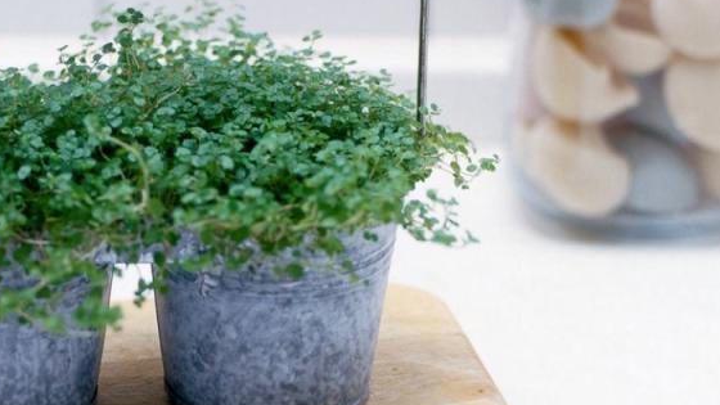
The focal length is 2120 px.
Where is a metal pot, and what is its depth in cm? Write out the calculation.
Location: (277, 338)
Edges: (166, 379), (382, 297)
Size in pixels = √((382 - 166)² + (379 - 297)²) = 231 px
Physical size ≈ 7.5 cm
Depth = focal length × physical size / size in pixels = 2120 × 7.5 / 231 = 68.8 cm
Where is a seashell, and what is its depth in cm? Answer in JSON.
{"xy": [709, 14], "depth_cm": 91.6}
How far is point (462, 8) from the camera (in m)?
1.18
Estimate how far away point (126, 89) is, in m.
0.72
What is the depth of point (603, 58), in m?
0.93
